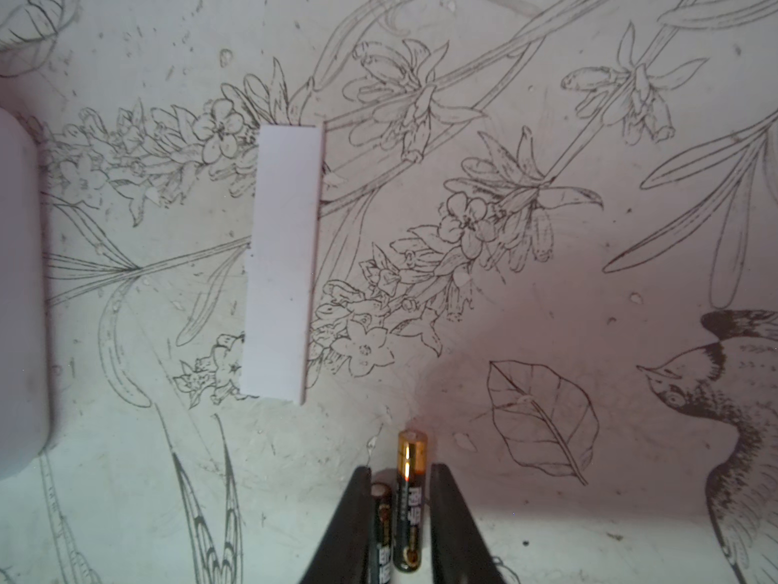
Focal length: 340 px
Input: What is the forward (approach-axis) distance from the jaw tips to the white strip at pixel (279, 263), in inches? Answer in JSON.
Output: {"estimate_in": 2.2}
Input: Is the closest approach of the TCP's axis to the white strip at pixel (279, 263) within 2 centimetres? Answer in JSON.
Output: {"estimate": false}
